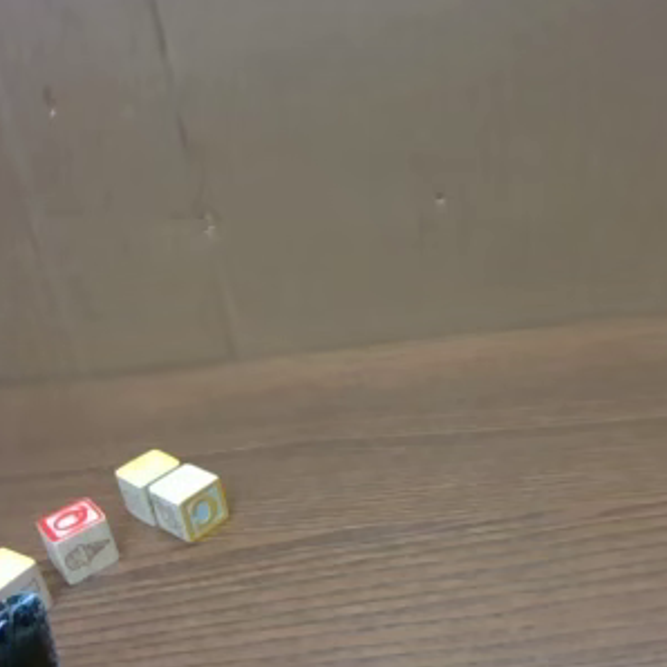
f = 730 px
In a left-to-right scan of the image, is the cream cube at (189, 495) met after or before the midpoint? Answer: before
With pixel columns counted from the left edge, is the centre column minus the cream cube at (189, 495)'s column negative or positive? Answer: positive
